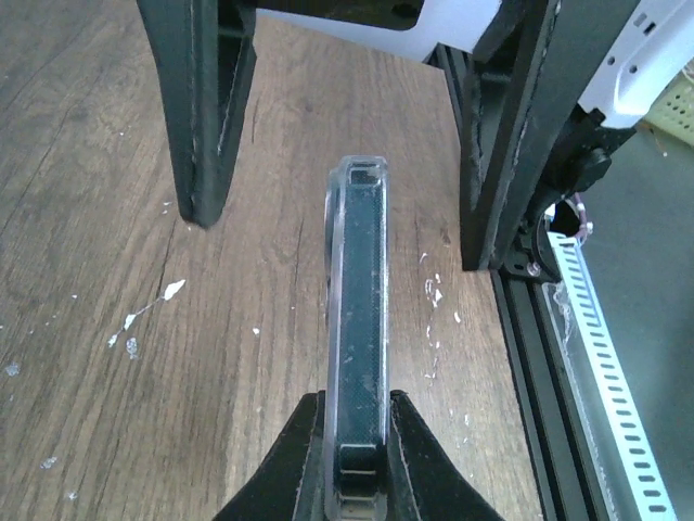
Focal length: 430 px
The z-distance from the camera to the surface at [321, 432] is 7.4 centimeters.
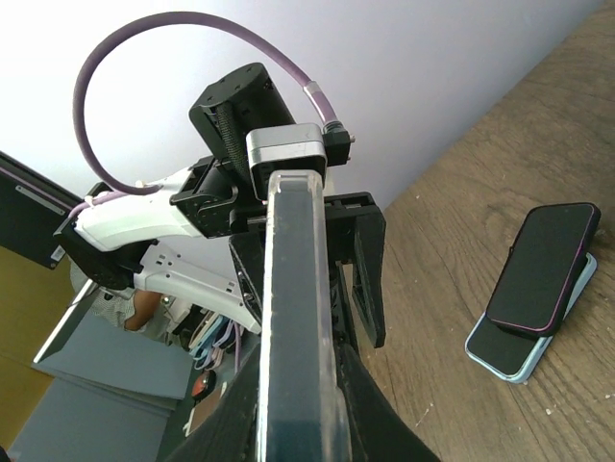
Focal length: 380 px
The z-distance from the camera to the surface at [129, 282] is 52.1 centimeters.
